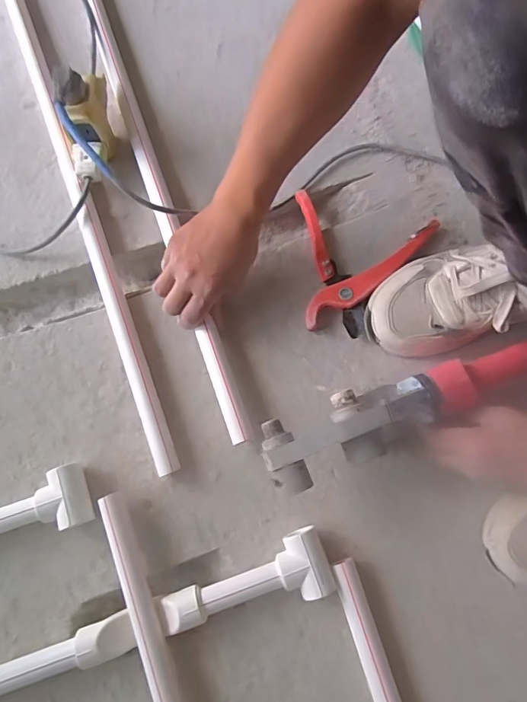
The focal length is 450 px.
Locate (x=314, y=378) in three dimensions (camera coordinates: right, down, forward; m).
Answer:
(0.061, 0.033, 0.536)

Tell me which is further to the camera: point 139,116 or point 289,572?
point 139,116

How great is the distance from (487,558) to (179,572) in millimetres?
331

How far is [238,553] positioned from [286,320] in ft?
0.89

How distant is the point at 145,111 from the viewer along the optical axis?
60.5 cm

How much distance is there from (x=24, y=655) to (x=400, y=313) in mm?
521

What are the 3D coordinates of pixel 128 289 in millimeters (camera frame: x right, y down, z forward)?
(-178, -81, 595)

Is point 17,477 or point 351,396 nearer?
point 351,396

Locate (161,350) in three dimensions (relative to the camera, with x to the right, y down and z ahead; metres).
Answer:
(-0.123, 0.000, 0.546)

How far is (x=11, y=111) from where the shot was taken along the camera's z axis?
630 millimetres

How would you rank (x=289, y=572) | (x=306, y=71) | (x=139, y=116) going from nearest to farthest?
(x=306, y=71)
(x=289, y=572)
(x=139, y=116)

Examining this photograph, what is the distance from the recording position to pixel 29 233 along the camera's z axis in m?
0.59

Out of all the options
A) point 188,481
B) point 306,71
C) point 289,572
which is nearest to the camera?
point 306,71

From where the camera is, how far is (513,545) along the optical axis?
449 mm

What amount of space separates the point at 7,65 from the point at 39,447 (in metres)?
0.55

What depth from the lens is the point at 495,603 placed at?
0.48m

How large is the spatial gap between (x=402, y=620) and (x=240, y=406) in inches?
10.94

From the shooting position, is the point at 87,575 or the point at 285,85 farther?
the point at 87,575

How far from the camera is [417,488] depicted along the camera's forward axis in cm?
50.7

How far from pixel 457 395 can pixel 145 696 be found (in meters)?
0.43

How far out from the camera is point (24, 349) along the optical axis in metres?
0.54

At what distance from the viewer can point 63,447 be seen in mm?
515

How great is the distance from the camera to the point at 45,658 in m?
0.44
